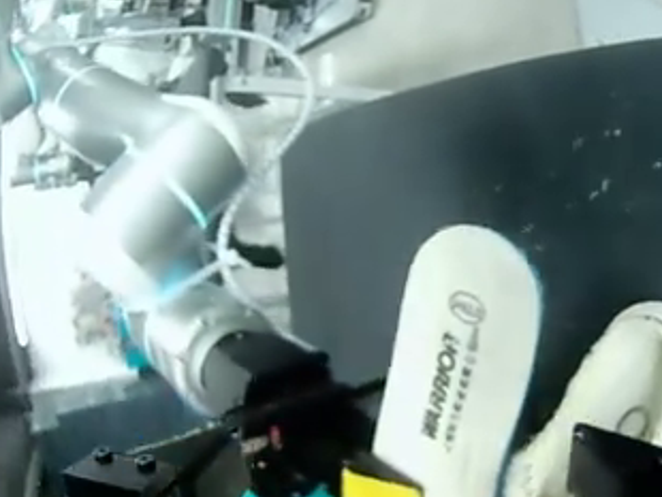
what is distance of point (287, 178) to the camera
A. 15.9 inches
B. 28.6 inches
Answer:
B.
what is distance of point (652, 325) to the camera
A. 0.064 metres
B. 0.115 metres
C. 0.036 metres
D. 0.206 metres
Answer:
D.
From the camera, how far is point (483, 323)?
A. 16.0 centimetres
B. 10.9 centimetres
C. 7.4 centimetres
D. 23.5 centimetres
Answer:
A.
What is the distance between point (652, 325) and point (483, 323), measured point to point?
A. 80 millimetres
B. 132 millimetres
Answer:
B.
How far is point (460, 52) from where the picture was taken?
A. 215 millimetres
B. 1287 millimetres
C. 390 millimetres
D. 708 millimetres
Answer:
B.
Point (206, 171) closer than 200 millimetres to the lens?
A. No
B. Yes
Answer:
A.
